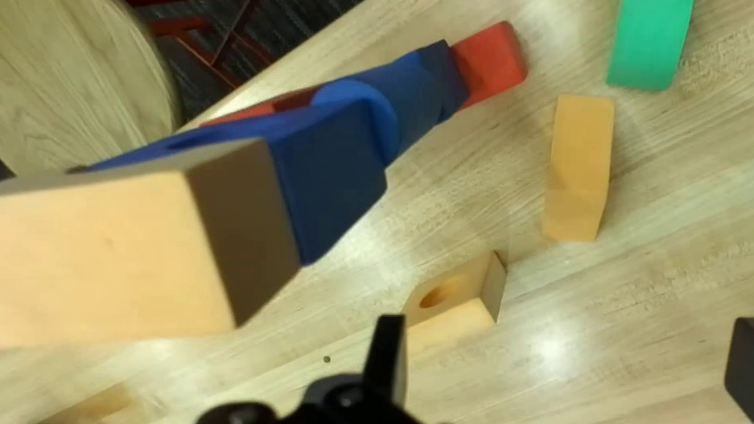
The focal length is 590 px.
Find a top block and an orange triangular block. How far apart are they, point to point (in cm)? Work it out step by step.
Top block: pixel (90, 265), depth ≈ 12.8 cm
Orange triangular block: pixel (578, 167), depth ≈ 36.9 cm
Offset in the image plane ≈ 16.6 cm
Depth offset = 36.9 − 12.8 = 24.1 cm
Straight-line distance = √(offset in the image plane² + depth offset²) = √(16.6² + 24.1²) = 29.3 cm
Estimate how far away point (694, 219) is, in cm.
41.1
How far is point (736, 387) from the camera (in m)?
0.16
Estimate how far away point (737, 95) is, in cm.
37.2
